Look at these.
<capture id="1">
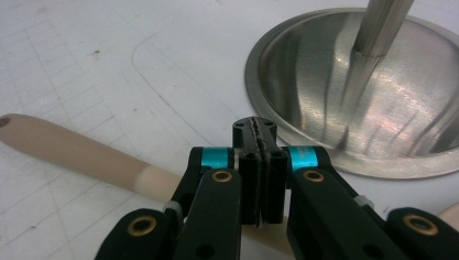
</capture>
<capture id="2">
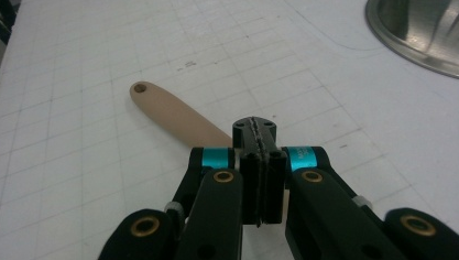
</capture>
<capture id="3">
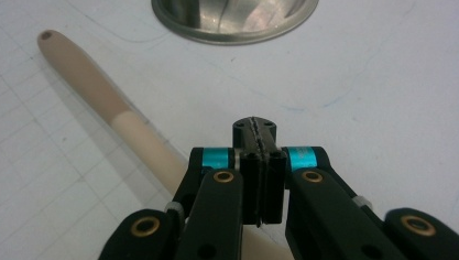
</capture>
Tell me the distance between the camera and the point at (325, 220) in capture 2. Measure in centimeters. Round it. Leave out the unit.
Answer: 5
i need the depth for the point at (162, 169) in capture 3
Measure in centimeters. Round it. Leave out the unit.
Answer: 12
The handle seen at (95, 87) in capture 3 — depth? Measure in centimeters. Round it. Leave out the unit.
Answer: 15
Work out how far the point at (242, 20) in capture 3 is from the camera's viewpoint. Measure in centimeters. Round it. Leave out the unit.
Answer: 18
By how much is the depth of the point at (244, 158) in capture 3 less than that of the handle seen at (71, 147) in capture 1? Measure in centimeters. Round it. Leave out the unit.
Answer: 5
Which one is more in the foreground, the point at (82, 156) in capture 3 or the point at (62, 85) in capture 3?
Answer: point at (82, 156) in capture 3
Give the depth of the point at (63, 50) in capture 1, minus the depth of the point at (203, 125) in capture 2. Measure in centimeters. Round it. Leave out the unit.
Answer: 6
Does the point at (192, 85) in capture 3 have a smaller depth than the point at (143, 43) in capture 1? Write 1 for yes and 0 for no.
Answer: 1
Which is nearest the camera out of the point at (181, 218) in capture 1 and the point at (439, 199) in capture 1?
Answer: point at (181, 218) in capture 1
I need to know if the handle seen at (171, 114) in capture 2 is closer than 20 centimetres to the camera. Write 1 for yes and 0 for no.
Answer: 1
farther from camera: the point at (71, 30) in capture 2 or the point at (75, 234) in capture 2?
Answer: point at (71, 30) in capture 2
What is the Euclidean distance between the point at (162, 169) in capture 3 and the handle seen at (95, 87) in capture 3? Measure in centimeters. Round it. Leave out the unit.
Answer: 8
